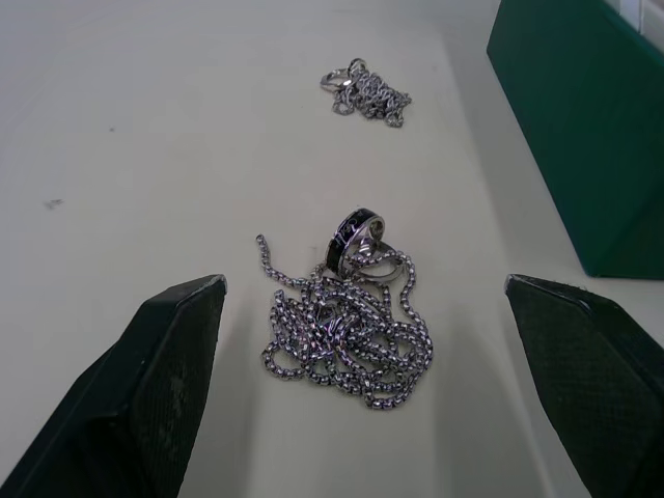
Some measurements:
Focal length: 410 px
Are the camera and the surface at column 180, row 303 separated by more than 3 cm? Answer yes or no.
Yes.
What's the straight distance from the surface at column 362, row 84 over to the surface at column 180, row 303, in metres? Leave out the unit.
0.160
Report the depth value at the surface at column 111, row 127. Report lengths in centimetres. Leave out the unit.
18.4
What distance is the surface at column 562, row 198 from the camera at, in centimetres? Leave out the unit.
14.6
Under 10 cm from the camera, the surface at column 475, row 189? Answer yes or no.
No.
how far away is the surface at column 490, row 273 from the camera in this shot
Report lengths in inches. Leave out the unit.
5.1
